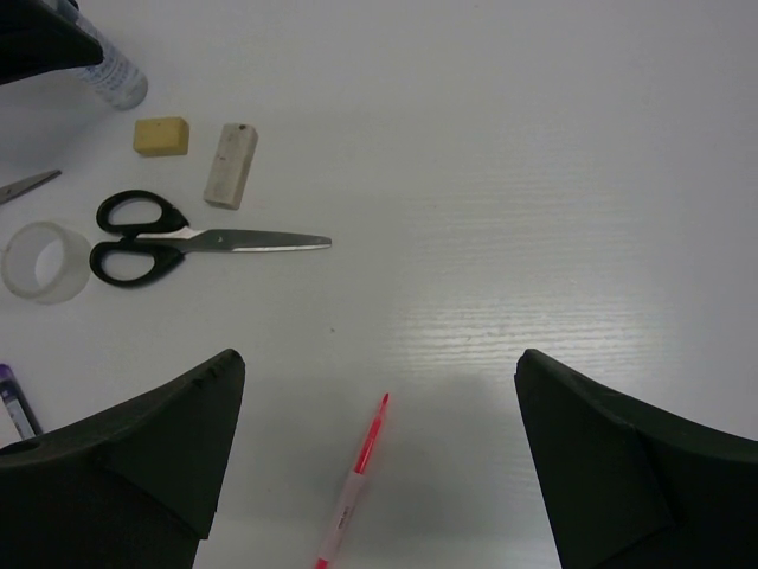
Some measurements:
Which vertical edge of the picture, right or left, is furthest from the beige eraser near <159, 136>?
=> right
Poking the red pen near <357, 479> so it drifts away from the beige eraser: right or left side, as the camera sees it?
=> left
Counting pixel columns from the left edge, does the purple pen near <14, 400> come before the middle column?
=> yes
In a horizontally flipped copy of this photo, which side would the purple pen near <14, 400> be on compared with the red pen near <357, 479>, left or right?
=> right
